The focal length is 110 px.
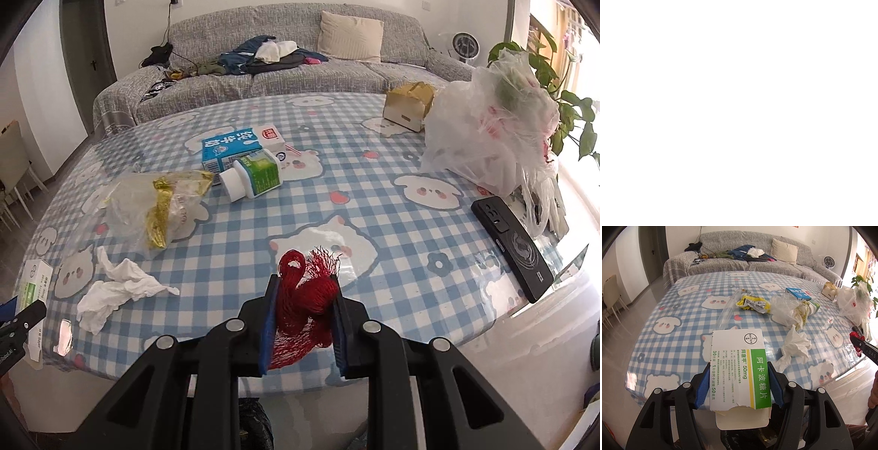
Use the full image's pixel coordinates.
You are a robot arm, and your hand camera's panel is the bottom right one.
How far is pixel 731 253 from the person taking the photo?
3.119ft

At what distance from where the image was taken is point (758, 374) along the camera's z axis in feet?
0.322

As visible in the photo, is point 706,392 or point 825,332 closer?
point 706,392

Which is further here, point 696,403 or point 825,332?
point 825,332

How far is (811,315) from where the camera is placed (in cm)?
28.8

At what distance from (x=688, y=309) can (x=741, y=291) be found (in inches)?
7.04

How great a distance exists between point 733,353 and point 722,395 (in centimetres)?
4.5

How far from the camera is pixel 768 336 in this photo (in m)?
0.228

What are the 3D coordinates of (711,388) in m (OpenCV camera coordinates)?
(-0.026, 0.047, 0.092)

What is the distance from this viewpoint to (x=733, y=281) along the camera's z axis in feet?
1.315

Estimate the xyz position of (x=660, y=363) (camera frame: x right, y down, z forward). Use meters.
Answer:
(-0.167, 0.052, 0.177)

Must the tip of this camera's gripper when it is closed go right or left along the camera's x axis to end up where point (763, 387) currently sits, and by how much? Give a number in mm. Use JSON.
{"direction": "right", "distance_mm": 23}

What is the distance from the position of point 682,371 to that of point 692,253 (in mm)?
1427

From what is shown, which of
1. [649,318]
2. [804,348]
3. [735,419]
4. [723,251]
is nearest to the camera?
[735,419]

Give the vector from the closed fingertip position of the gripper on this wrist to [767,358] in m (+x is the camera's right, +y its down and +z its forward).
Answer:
(0.054, 0.002, 0.065)

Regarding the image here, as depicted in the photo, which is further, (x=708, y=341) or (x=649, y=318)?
(x=649, y=318)

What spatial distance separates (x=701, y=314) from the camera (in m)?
0.269

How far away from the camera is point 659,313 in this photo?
0.280 m

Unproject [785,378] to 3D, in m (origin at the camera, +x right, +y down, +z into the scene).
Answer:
(0.041, 0.034, 0.083)

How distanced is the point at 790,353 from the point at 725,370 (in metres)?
0.127

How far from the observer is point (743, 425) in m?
0.082

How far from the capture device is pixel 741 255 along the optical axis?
931mm

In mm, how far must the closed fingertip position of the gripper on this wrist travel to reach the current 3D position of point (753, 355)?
32

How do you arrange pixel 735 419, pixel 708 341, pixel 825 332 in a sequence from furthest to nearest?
1. pixel 825 332
2. pixel 708 341
3. pixel 735 419

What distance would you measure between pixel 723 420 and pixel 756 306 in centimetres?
25.6

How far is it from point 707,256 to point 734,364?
1.503 meters

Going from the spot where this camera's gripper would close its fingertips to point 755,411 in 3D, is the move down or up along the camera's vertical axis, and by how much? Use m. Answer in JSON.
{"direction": "down", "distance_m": 0.035}
